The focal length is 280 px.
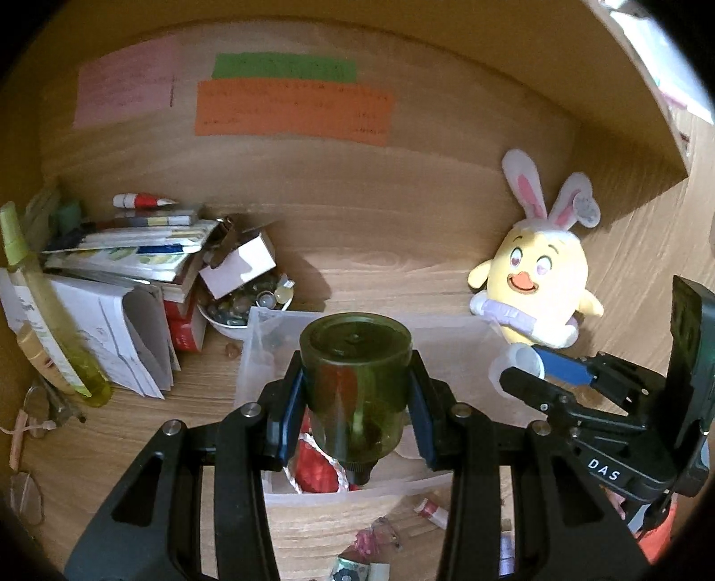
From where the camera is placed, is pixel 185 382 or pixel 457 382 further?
pixel 457 382

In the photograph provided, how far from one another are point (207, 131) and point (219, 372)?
0.26m

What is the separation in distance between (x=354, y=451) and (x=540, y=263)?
32.1cm

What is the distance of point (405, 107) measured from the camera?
0.825ft

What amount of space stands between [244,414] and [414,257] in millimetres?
339

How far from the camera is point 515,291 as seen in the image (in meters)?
0.32

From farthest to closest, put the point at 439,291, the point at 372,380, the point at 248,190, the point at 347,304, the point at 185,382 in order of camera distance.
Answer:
1. the point at 439,291
2. the point at 347,304
3. the point at 248,190
4. the point at 185,382
5. the point at 372,380

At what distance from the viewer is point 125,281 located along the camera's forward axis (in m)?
0.15

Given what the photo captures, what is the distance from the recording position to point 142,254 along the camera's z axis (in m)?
0.17

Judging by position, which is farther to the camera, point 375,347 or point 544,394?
point 544,394

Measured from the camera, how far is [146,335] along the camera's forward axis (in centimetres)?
18.0

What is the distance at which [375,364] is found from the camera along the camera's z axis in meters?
0.09

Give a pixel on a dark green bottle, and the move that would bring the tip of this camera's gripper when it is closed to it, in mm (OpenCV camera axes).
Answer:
(355, 380), offset (0, -6, -46)

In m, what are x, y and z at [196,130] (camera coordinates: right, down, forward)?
(-0.166, -0.164, 0.214)

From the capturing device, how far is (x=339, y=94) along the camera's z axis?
23.1 centimetres

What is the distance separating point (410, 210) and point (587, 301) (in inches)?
10.49

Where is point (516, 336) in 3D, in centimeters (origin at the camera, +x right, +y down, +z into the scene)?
(21.2, 6.3, 31.8)

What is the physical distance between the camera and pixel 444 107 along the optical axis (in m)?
0.26
